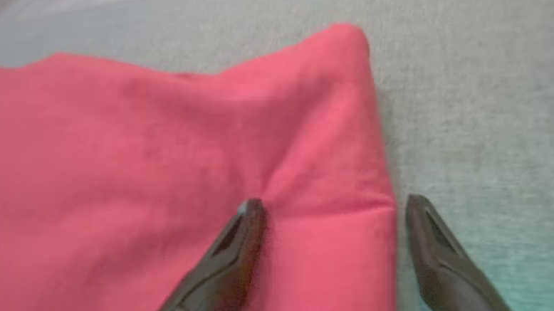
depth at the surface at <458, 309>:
6.5 centimeters.
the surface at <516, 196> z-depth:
9.5 centimeters.
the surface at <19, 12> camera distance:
154.5 centimeters.
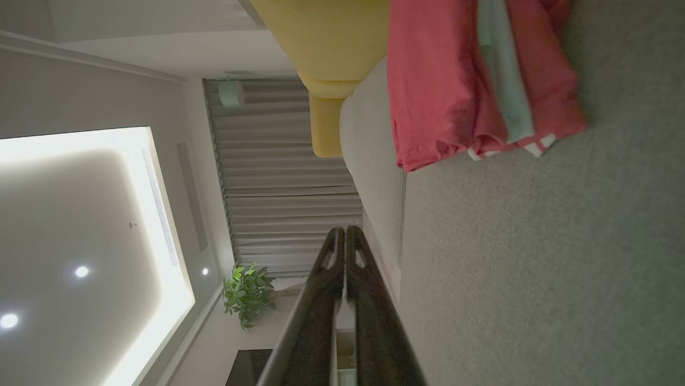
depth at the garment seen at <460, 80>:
12.4 centimeters.
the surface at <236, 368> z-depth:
270.3 centimeters.
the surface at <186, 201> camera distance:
338.3 centimeters.
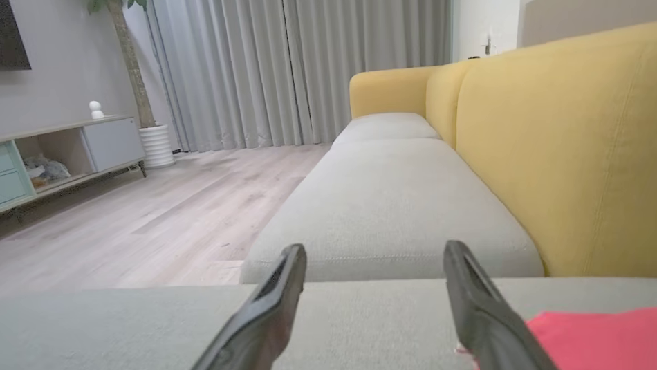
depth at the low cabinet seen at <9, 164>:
197.3 centimeters.
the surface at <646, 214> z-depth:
42.3 centimeters.
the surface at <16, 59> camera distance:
234.5 centimeters.
